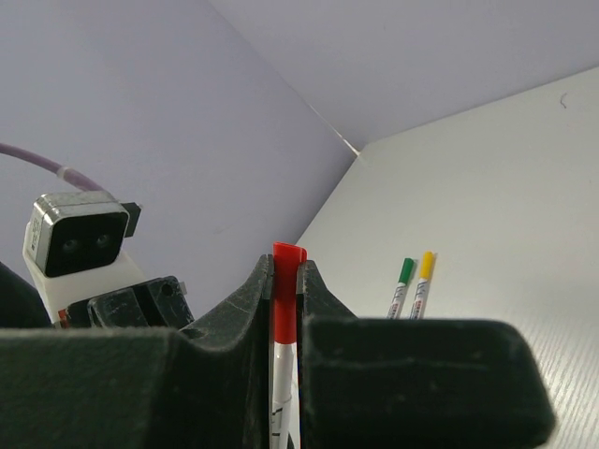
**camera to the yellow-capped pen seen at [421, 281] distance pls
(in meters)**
0.451

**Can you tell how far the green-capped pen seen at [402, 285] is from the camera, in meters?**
0.473

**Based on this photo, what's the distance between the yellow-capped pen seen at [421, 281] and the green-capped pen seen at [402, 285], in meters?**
0.030

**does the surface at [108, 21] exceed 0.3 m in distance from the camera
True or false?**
True.

